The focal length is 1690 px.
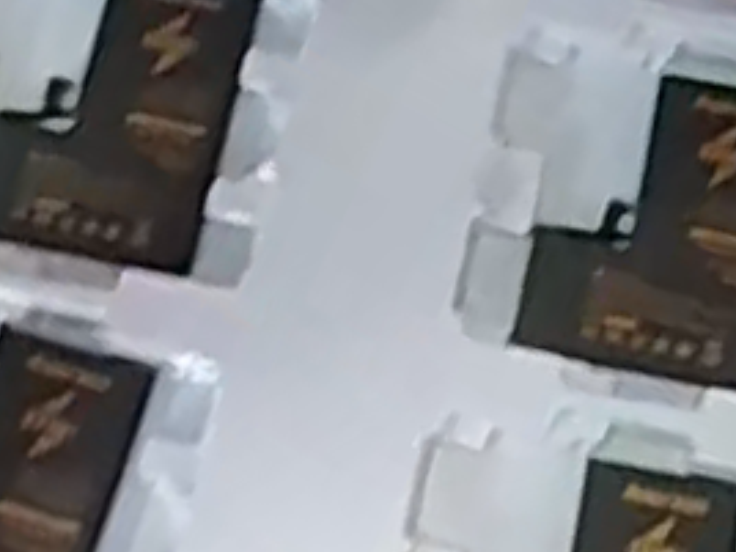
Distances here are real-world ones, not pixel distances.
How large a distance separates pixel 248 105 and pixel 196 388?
0.07 m

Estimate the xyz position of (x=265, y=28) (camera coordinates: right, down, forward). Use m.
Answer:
(-0.025, -0.061, 0.418)

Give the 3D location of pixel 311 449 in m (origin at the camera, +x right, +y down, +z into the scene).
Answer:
(-0.013, 0.039, 0.386)

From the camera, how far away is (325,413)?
0.39m

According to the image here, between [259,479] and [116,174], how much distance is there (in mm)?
83

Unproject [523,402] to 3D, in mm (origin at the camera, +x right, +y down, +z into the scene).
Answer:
(36, 29, 390)

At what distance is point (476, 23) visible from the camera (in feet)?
1.35

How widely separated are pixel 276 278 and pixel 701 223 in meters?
0.10

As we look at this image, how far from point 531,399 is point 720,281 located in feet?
0.18

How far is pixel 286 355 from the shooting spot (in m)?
0.39

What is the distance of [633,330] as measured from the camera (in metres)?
0.40

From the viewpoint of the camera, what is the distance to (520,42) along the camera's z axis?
41.1 cm

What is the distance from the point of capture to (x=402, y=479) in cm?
38.4

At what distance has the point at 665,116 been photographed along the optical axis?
16.27 inches

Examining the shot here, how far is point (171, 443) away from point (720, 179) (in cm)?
14.5

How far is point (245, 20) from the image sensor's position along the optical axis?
1.380ft

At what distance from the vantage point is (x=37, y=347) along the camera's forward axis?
39.7 cm

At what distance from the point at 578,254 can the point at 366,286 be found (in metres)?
0.05
